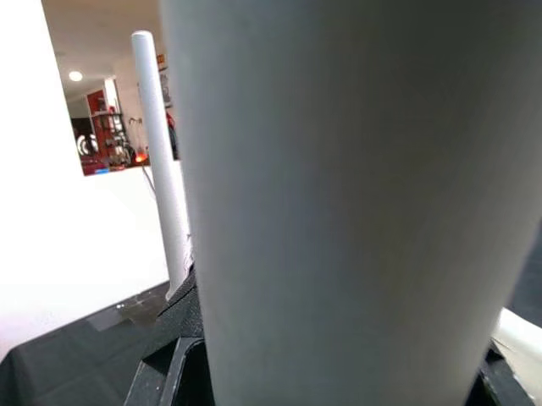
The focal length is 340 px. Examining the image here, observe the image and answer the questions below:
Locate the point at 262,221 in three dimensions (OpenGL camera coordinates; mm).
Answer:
(-1, -3, -50)

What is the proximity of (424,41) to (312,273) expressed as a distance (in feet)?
0.111

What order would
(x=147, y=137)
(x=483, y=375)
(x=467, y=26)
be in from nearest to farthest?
(x=467, y=26)
(x=483, y=375)
(x=147, y=137)

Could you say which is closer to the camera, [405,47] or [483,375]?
[405,47]

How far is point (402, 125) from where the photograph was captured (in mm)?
42

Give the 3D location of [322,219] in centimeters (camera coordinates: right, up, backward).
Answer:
(0.7, -0.3, -4.8)

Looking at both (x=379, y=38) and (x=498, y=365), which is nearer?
(x=379, y=38)

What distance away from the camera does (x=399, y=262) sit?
0.049 meters

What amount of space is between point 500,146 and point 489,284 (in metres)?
0.023

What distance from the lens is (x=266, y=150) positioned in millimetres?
46

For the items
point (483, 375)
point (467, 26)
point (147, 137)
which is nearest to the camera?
point (467, 26)

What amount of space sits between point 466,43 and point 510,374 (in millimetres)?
60

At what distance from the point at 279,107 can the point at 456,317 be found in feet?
0.142

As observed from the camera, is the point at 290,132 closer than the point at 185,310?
Yes

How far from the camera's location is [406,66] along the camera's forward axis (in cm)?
4.0

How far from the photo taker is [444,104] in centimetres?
4.2

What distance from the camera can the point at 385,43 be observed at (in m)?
0.040

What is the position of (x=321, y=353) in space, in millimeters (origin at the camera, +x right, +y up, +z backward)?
(9, -26, -57)

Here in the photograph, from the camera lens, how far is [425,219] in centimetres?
4.7

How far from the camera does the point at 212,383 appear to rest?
0.220ft

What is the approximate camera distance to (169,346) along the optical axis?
0.067m
